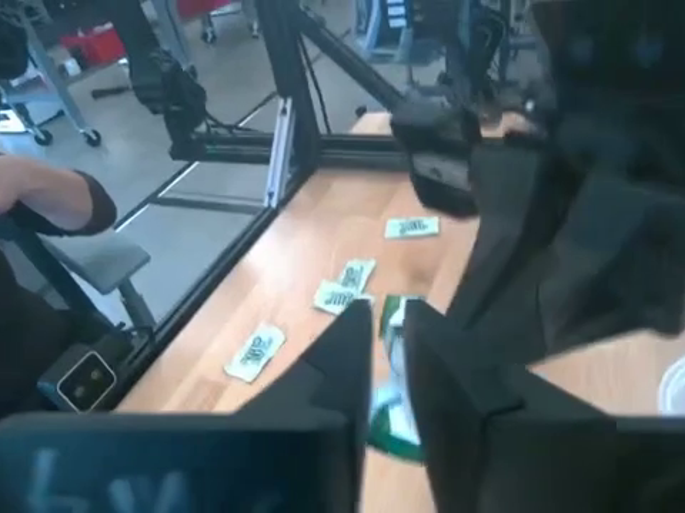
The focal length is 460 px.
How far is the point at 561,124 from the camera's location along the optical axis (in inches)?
6.15

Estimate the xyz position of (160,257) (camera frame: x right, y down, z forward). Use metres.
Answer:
(-0.925, 0.004, 2.345)

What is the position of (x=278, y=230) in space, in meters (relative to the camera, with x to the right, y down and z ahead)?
(-0.081, -0.034, 0.591)

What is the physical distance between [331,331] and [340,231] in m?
0.475

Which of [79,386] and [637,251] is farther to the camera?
[79,386]

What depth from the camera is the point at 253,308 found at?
48.6cm

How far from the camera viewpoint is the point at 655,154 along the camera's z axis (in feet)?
0.469

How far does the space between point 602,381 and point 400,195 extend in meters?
0.327

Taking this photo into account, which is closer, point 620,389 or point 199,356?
point 620,389

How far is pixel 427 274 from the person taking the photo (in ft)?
1.558

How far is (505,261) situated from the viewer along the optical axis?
0.146 metres

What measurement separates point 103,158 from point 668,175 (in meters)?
3.718

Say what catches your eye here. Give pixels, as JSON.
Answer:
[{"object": "green packet", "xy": [393, 327]}]

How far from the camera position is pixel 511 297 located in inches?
5.58

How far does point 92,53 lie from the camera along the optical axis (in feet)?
11.038

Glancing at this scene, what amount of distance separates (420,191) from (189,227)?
8.049 ft

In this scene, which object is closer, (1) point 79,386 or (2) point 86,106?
(1) point 79,386

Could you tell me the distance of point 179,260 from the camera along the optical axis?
7.516 ft
